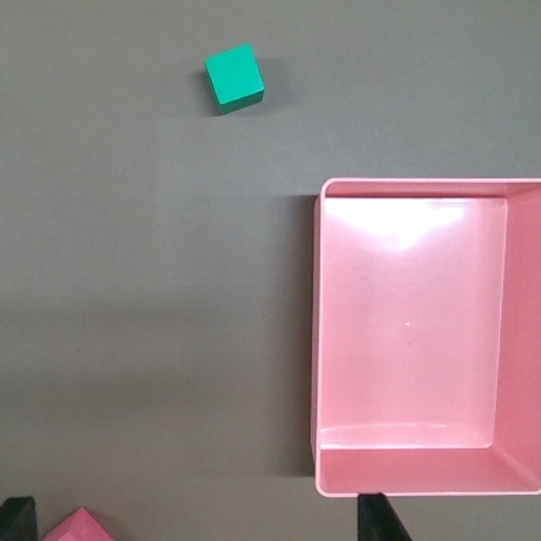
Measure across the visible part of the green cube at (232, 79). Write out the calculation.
Physical size ≈ 5.0 cm
Edges: (212, 86), (259, 70)
Apparent size = sqrt((259 - 212)^2 + (86 - 70)^2) = 50 px
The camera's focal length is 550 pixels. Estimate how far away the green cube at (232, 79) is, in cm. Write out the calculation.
Distance = focal length * physical size / apparent size = 550 * 5.0 / 50 = 55.0 cm
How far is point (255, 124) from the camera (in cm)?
60.4
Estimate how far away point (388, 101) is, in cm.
59.9
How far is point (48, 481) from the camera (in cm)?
65.6
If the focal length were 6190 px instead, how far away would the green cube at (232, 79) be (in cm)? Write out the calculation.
Distance = focal length * physical size / apparent size = 6190 * 5.0 / 50 = 619.0 cm
